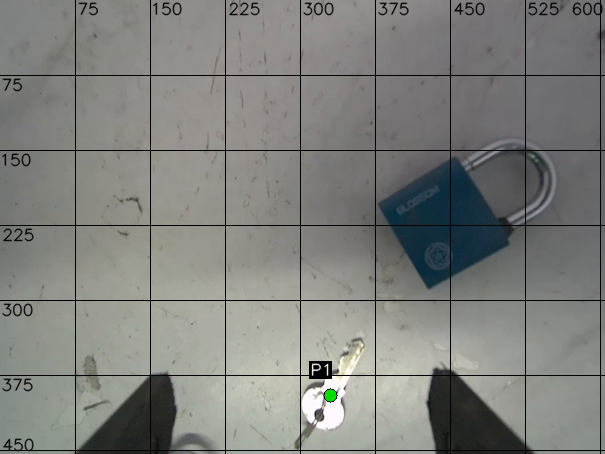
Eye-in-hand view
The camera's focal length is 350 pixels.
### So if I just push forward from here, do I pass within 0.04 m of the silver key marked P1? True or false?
False

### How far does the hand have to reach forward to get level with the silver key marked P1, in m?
0.041 m

